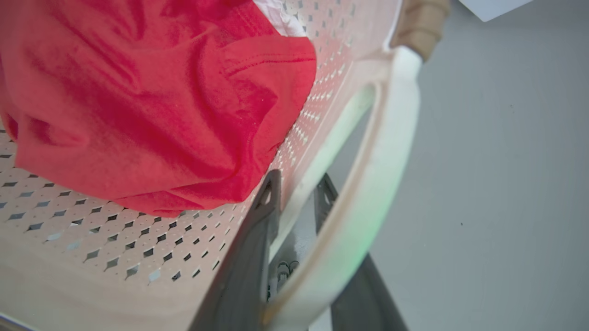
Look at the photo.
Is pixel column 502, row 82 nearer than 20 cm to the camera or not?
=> nope
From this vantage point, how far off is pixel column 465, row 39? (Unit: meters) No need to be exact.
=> 0.41 m
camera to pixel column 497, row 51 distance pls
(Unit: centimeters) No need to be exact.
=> 41 cm
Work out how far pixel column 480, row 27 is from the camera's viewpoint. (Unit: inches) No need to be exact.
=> 16 in
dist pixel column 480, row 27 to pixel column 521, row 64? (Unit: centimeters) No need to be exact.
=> 12 cm
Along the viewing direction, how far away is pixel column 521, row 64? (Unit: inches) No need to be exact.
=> 17 in
